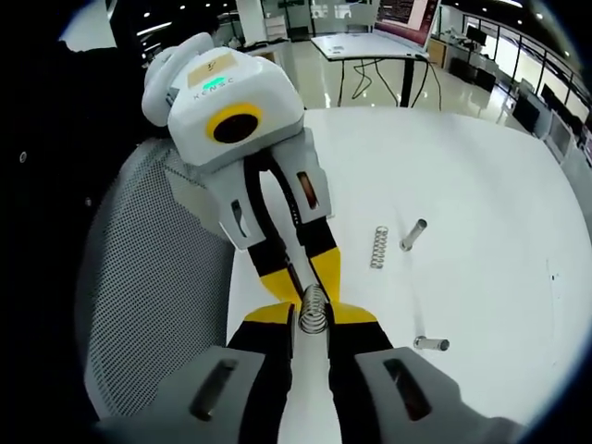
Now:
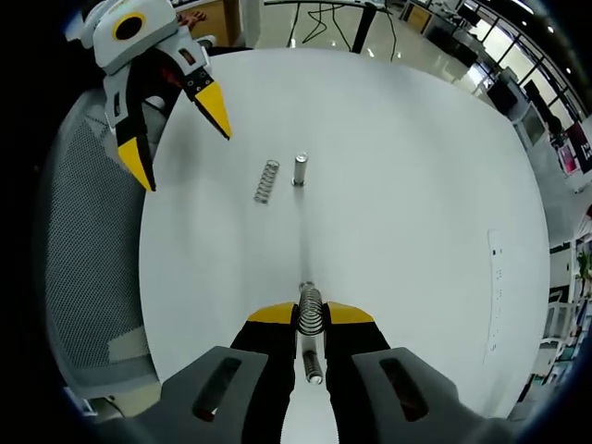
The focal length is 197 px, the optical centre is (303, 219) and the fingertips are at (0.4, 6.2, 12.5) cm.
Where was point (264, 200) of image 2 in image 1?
[380, 266]
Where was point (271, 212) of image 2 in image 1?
[386, 276]
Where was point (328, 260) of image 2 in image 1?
[436, 314]
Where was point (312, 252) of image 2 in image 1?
[422, 309]
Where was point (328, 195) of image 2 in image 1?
[431, 254]
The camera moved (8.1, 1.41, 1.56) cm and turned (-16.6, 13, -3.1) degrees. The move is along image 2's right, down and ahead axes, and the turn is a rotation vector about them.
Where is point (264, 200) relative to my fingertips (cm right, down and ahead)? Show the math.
Match in image 1: (380, 266)
Lens distortion: too large to triangulate
Depth by eye ≈ 22.5 cm
Right of the camera = (x - centre x) * depth / focal length = (264 - 303) * 22.5 / 197 = -4.5 cm
Down from the camera = (y - centre y) * depth / focal length = (200 - 219) * 22.5 / 197 = -2.2 cm
From the fingertips = (right, down, depth) - fingertips = (-4.5, -2.2, 22.5) - (0.4, 6.2, 12.5) = (-4.9, -8.4, 10.0) cm
Between the fingers? no
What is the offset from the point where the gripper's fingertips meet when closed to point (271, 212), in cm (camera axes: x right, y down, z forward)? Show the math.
Match in image 1: (386, 276)
Lens distortion: too large to triangulate
Depth by eye ≈ 22.3 cm
Right of the camera = (x - centre x) * depth / focal length = (271 - 303) * 22.3 / 197 = -3.6 cm
Down from the camera = (y - centre y) * depth / focal length = (212 - 219) * 22.3 / 197 = -0.8 cm
From the fingertips = (right, down, depth) - fingertips = (-3.6, -0.8, 22.3) - (0.4, 6.2, 12.5) = (-4.0, -7.0, 9.8) cm
Between the fingers? no
